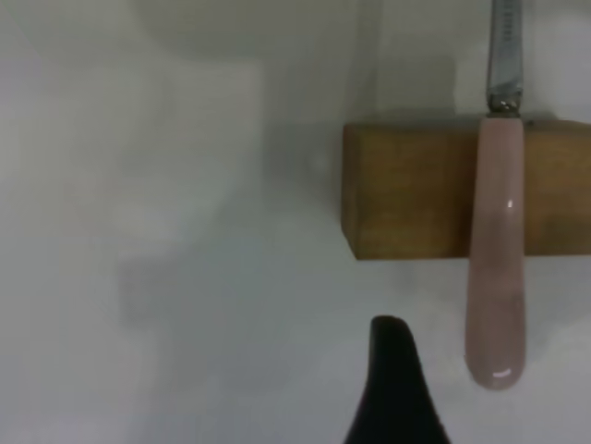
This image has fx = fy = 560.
what depth is the pink spoon seen at <497, 269> at
A: 0.083 meters
B: 0.127 meters

B: 0.127 meters

What is the distance between the camera and point <221, 57>?
A: 0.277 meters
B: 0.158 meters
C: 0.052 meters
D: 0.090 meters

B: 0.158 meters

Measure point <202, 394> to the pink spoon seen at <497, 269>, straight line.
A: 0.106 meters
B: 0.062 meters
C: 0.036 meters
D: 0.021 meters

A: 0.106 meters

Looking at this photo, what's the depth of point <88, 261>?
A: 0.253 meters
B: 0.171 meters

B: 0.171 meters

Could you estimate how far point <126, 48> is from the camera?
A: 0.073 meters
B: 0.035 meters
C: 0.156 meters
D: 0.331 meters

C: 0.156 meters

Work out how far point <464, 206> is from the camera's viewpoint.
A: 0.139 meters
B: 0.034 meters
C: 0.069 meters

A: 0.139 meters

